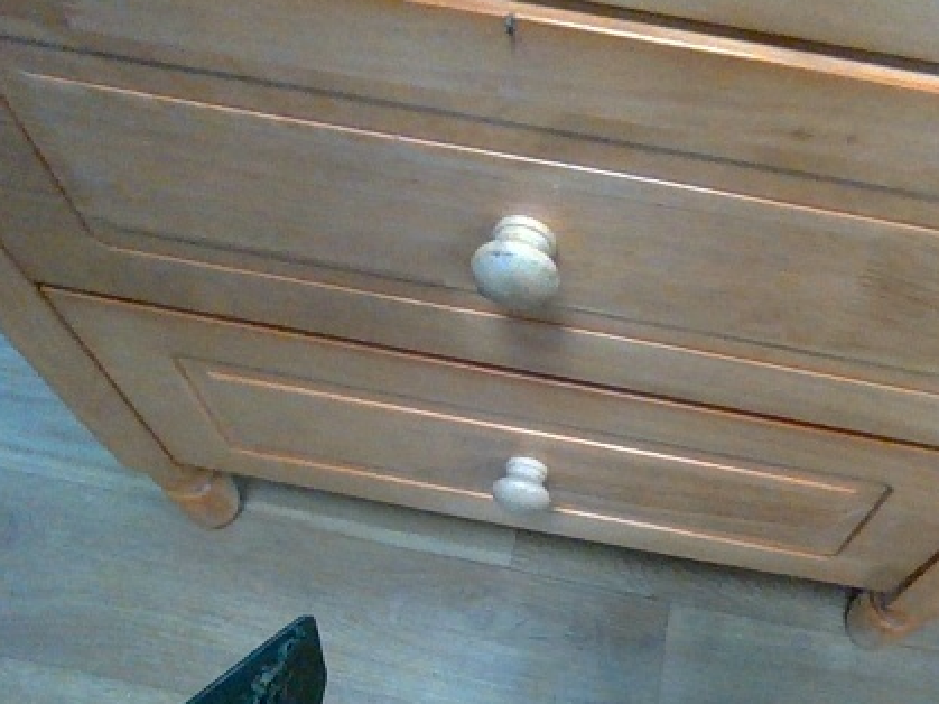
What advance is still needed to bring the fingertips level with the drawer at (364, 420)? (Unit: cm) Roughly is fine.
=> 26cm.
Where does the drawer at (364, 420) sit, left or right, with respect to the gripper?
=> Left.
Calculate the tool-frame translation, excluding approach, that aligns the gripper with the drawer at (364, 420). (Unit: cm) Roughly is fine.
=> Left 11cm / down 11cm.
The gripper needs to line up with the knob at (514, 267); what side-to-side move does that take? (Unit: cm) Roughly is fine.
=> Left 3cm.
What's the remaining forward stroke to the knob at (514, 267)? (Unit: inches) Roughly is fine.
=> 6in.
